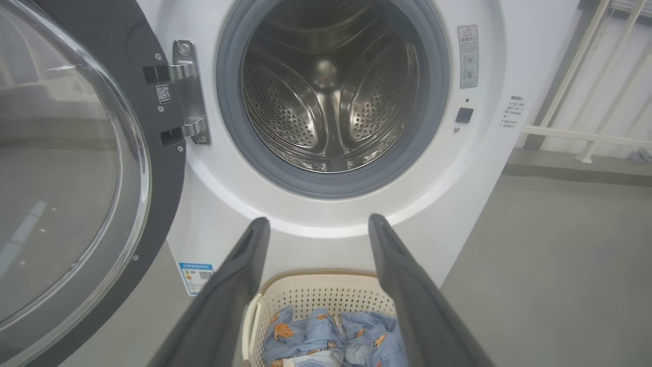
line length the spot at pixel (557, 121) to the spot at pixel (537, 324) (cm): 107.9
deeper object, the spot at pixel (537, 324) vs the spot at pixel (492, 151): spot at pixel (537, 324)
the spot at pixel (368, 149) or the spot at pixel (481, 317) in front: spot at pixel (368, 149)
the spot at pixel (443, 93) depth value (cm): 35.6
the spot at pixel (557, 121) distance from viewpoint (cm): 118.8
